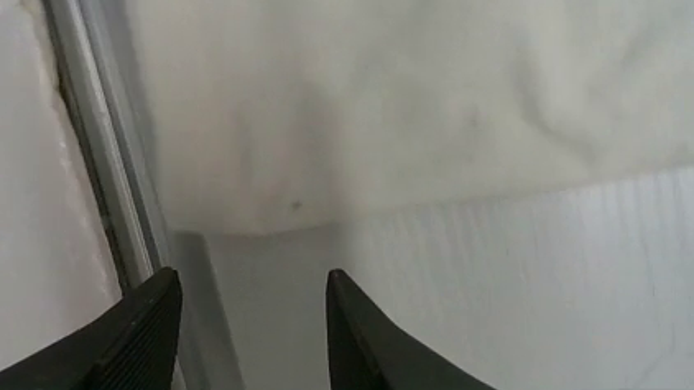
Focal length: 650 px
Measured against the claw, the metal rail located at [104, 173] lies left.
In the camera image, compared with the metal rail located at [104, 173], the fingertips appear lower.
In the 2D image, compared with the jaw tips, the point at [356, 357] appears lower.
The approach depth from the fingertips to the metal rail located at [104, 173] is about 5.2 cm.
